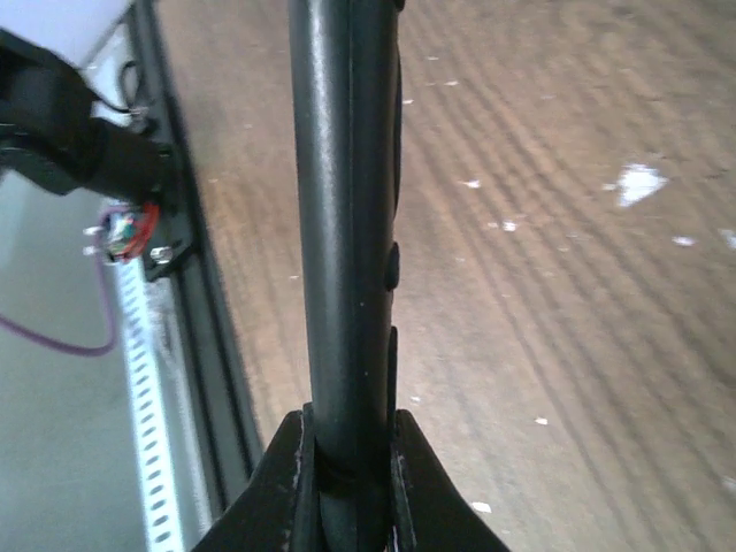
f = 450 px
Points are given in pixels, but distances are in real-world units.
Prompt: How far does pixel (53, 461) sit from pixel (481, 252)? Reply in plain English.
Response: Close to 44.8cm.

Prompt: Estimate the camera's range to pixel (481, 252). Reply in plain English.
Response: 23.4cm, roughly.

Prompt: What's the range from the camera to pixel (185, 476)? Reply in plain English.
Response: 31.8cm or so.

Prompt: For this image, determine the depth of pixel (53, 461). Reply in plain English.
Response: It's 42.4cm away.

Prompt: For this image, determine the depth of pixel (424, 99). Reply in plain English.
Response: Somewhere near 27.5cm.

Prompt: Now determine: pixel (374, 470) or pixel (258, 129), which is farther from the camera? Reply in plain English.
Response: Looks like pixel (258, 129).

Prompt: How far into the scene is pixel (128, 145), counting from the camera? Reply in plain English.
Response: Estimated at 37.3cm.

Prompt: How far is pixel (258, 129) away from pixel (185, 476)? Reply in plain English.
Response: Straight line: 26.9cm.

